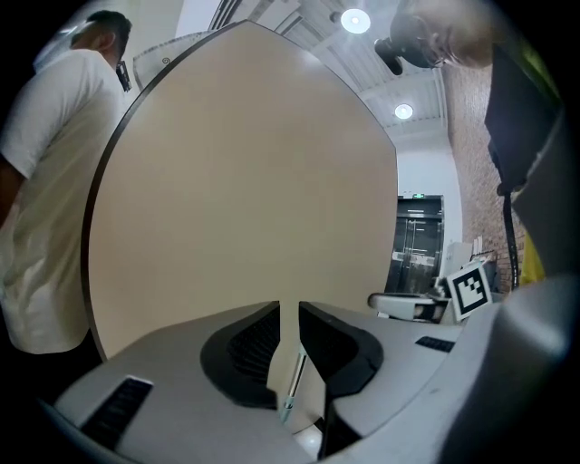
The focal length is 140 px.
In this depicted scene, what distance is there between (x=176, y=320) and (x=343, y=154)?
1.645 ft

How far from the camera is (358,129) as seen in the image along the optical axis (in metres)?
0.359

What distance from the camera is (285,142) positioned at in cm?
23.2

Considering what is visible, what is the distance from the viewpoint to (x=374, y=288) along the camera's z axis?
1.578 ft

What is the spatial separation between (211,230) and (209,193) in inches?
2.13

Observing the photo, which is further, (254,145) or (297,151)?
(297,151)

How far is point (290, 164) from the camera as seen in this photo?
0.242m

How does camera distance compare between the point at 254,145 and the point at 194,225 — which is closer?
the point at 194,225

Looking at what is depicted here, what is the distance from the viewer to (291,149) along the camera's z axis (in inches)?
9.46

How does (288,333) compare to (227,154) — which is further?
(288,333)

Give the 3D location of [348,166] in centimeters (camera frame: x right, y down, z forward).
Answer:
(15.7, -17.8, 33.4)

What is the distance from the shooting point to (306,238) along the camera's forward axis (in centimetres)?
27.5

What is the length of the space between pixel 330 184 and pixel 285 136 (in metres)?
0.142

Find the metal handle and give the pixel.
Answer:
(294, 389)

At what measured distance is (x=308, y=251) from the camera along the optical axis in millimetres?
281

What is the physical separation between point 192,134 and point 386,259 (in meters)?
0.719

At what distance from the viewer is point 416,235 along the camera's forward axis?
238.7cm

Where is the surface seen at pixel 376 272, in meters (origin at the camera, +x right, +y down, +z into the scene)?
(0.334, 0.157, 0.470)
